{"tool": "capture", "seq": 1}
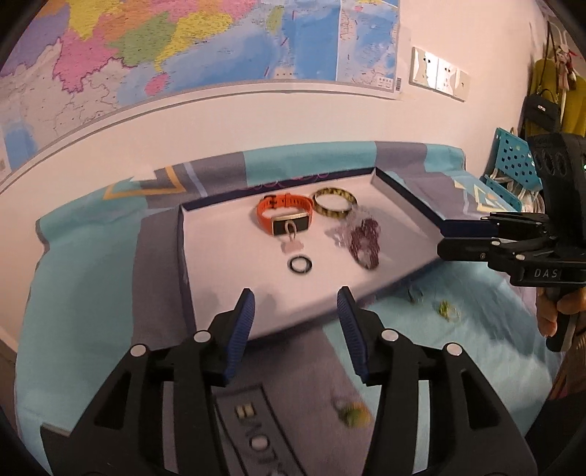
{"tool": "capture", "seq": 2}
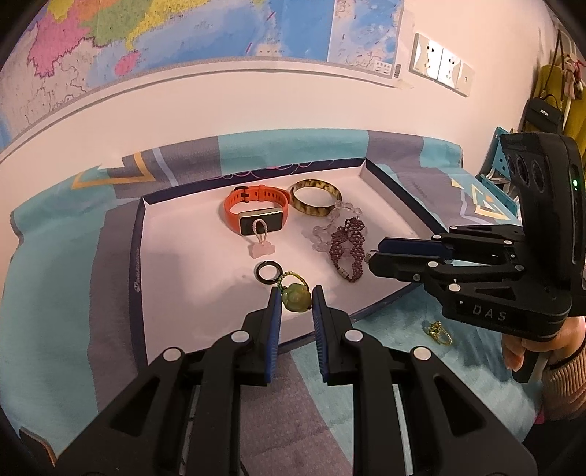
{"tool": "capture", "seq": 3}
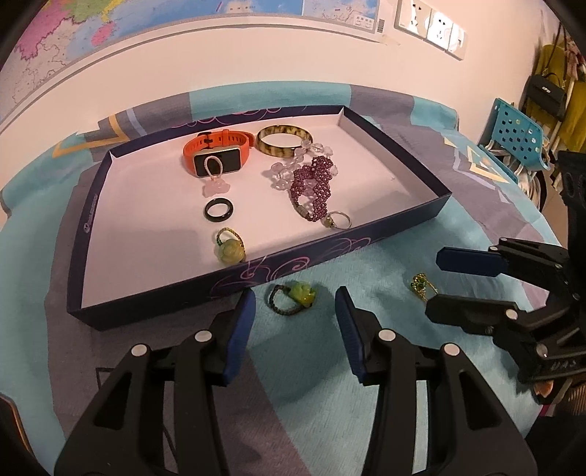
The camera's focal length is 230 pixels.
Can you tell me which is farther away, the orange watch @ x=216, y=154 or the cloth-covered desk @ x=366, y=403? orange watch
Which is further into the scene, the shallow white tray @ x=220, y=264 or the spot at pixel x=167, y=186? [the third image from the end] spot at pixel x=167, y=186
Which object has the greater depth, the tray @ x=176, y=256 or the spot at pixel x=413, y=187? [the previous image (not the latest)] spot at pixel x=413, y=187
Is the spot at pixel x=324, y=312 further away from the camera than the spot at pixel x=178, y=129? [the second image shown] no
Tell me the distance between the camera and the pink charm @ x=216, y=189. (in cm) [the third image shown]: 16.9
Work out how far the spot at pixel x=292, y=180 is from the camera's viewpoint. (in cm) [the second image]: 26.9
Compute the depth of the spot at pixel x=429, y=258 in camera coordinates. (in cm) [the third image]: 15.7
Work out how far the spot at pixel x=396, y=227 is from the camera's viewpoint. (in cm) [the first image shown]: 27.4
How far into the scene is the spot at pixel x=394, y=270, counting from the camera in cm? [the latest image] 14.8
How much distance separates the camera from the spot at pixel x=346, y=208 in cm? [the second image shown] 24.1
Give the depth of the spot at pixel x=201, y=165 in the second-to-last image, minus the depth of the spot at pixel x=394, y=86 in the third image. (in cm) -6.1
